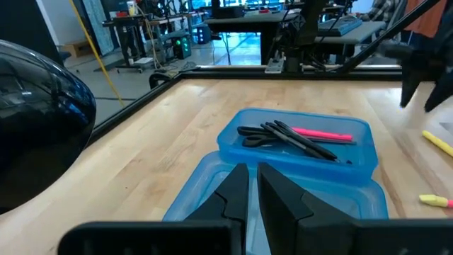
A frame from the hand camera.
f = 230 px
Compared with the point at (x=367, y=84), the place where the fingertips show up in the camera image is lower.
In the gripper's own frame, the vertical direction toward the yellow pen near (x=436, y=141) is down.
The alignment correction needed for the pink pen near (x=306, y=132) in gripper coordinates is 124 millimeters right and 84 millimeters down.
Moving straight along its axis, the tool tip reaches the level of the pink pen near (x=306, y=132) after 276 millimeters.
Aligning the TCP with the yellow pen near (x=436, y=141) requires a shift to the right.
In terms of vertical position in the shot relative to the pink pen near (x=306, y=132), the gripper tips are further down.
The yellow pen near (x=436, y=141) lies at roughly 360 millimeters from the camera.
